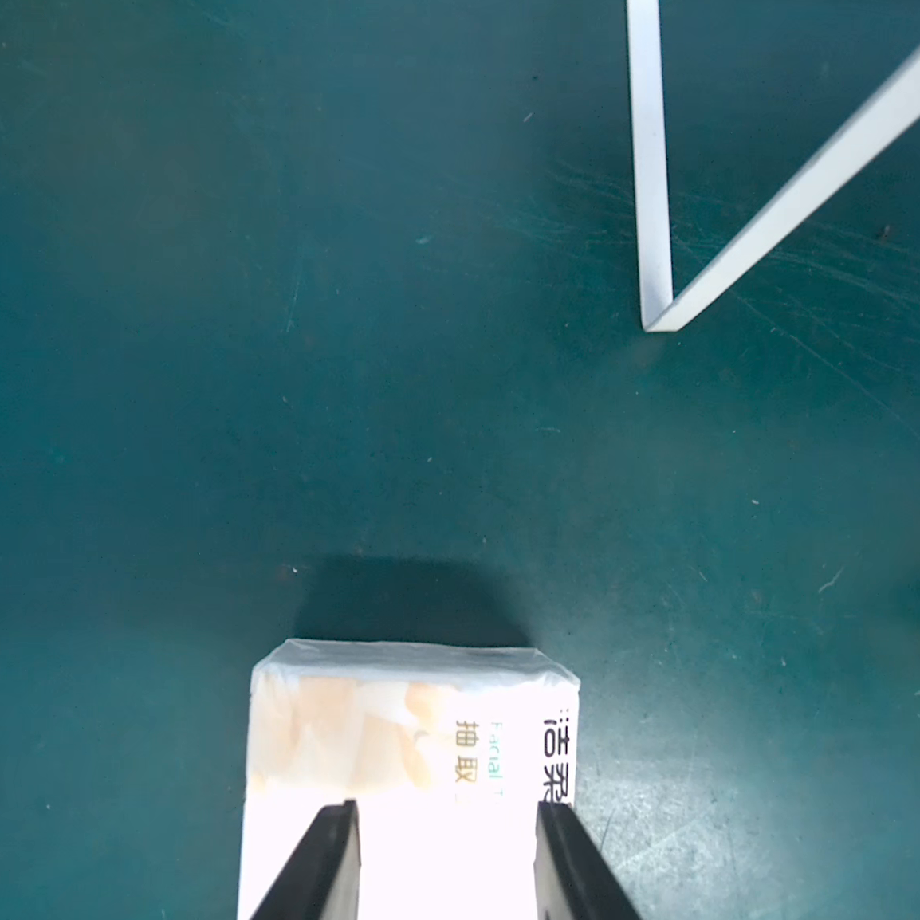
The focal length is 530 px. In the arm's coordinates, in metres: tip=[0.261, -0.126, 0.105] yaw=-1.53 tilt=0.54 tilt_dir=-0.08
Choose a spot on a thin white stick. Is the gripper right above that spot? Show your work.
Thin white stick: pixel (798, 202)
Where the gripper would land: (436, 719)
Offset right in the image ≈ 0.081 m
Offset up in the image ≈ 0.114 m
Image right, in the arm's axes = (cos(yaw), sin(yaw)) = (cos(-1.53), sin(-1.53)) = (0.041, -0.999)
Image up, in the arm's axes = (-sin(yaw), cos(yaw)) = (0.999, 0.041)
Move = offset right · image right + offset up · image up = 0.081 · (0.041, -0.999) + 0.114 · (0.999, 0.041) = (0.117, -0.076) m
Goal = tip + move = (0.261, -0.126) + (0.117, -0.076) = (0.378, -0.202) m
Length of the move = √(0.117² + (-0.076)²) = 0.140 m
Lined up (within 0.02 m)? 0.140 ≥ 0.02, so no
